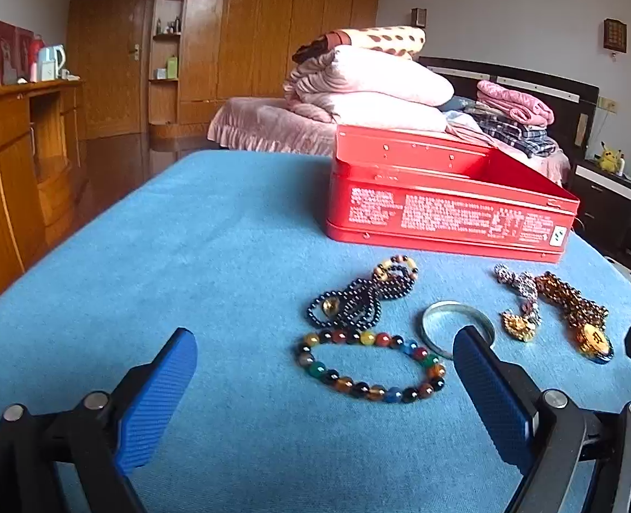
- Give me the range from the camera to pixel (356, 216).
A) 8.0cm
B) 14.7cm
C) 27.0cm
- C
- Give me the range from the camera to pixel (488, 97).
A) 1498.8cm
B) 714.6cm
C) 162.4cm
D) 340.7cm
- C
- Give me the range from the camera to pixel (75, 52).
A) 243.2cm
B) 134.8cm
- A
